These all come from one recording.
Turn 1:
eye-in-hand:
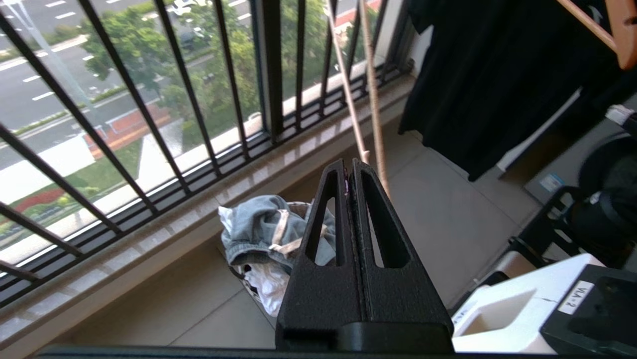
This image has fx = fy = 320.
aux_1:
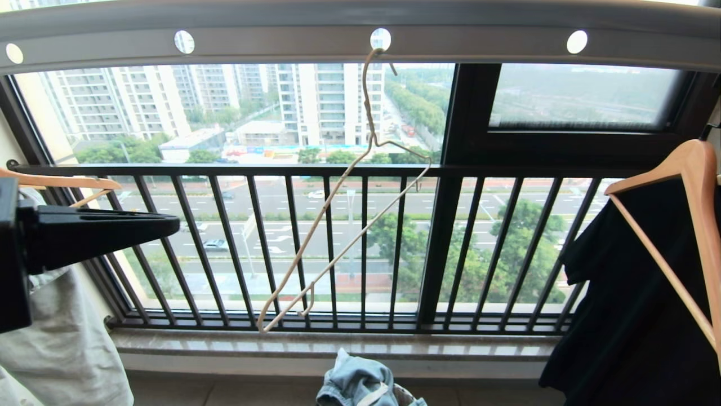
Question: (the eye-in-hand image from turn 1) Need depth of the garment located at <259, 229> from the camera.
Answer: The garment located at <259, 229> lies at roughly 101.3 cm from the camera.

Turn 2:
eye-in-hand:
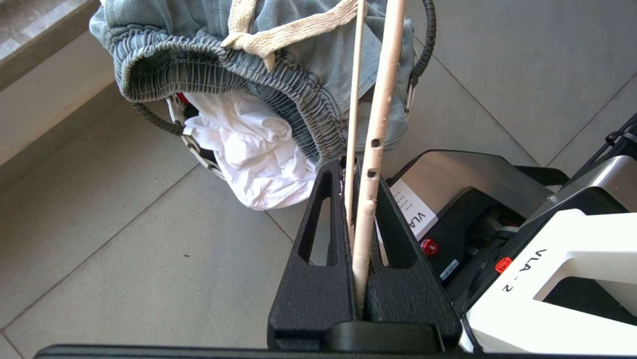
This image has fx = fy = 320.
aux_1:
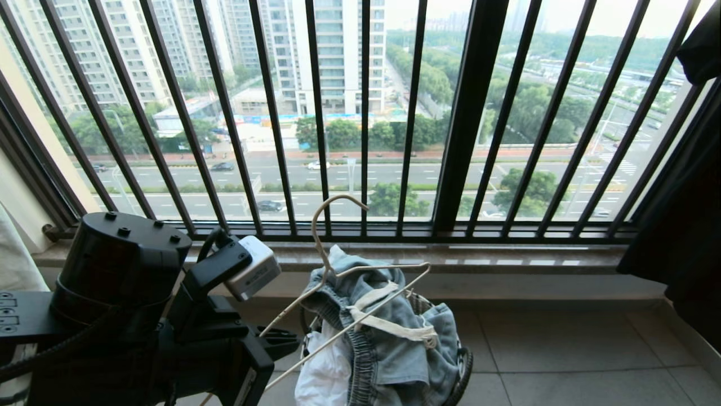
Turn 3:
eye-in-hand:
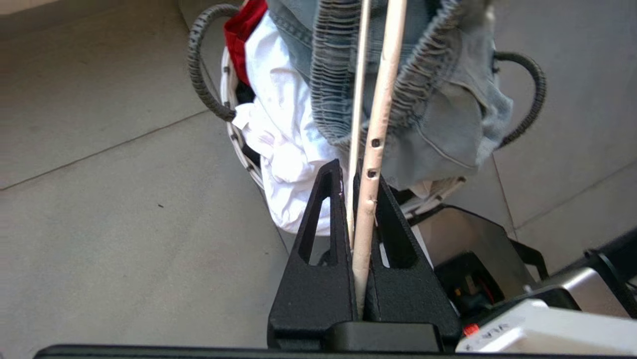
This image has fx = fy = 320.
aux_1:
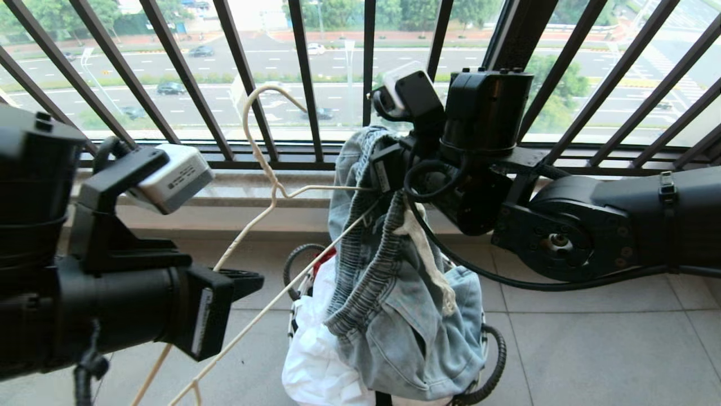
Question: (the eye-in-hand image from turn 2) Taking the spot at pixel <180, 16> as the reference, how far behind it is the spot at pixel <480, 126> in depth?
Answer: The additional distance from the camera to the spot at pixel <480, 126>, beyond the spot at pixel <180, 16>, is 49.9 cm.

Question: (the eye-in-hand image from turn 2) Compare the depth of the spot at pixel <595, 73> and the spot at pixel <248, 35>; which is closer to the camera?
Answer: Comparing the spot at pixel <595, 73> and the spot at pixel <248, 35>, the smaller distance from the camera belongs to the spot at pixel <248, 35>.

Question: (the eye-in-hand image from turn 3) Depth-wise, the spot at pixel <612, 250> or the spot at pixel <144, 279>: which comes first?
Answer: Between the spot at pixel <612, 250> and the spot at pixel <144, 279>, the one that comes first in depth is the spot at pixel <612, 250>.

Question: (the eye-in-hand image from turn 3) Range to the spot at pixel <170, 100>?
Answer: The spot at pixel <170, 100> appears at a camera distance of 68.3 cm.

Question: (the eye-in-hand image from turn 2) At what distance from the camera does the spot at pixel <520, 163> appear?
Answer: Looking through the camera, the spot at pixel <520, 163> is about 85.6 cm away.

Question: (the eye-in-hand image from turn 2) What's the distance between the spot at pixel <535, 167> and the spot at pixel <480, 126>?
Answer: The segment joining the spot at pixel <535, 167> and the spot at pixel <480, 126> has a length of 26.2 cm.

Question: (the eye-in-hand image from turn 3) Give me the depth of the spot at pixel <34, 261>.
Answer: Looking through the camera, the spot at pixel <34, 261> is about 65.5 cm away.

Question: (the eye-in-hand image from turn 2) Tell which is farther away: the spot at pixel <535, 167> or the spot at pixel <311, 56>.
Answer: As for the spot at pixel <535, 167> and the spot at pixel <311, 56>, the farther away is the spot at pixel <535, 167>.

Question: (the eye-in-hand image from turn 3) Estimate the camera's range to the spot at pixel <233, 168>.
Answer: The spot at pixel <233, 168> sits 72.8 cm from the camera.

